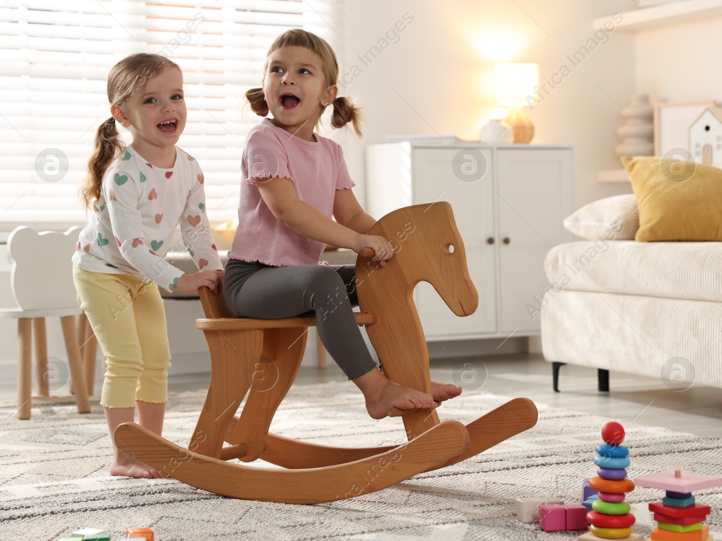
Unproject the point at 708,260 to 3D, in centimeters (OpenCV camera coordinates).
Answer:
(92, -3, 228)

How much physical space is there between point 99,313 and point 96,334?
0.04 m

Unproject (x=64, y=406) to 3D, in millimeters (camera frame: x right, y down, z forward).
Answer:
(-955, 439, 2779)

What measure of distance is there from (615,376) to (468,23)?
1848 mm

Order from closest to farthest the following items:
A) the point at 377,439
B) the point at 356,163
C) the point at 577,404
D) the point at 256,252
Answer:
the point at 256,252, the point at 377,439, the point at 577,404, the point at 356,163

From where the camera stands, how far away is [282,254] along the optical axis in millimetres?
1600

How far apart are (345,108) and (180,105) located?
0.34 meters

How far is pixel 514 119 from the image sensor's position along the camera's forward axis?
3.93 meters

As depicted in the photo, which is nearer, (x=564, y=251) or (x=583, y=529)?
(x=583, y=529)

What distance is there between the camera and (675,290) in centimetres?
238

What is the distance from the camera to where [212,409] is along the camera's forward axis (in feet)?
5.12

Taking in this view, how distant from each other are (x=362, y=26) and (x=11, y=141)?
158cm

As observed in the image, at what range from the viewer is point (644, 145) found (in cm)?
422

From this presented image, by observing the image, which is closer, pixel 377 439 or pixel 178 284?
pixel 178 284

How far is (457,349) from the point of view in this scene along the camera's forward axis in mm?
3935

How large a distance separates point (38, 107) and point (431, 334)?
6.00 ft

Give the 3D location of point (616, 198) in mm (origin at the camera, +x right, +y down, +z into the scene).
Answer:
(837, -236, 2816)

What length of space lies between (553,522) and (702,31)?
11.1 feet

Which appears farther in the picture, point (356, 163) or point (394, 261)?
point (356, 163)

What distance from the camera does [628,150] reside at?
4.23 meters

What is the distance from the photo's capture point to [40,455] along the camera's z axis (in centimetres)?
201

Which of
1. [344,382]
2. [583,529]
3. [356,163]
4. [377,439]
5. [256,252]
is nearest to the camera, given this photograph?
[583,529]

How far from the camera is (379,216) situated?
149 inches
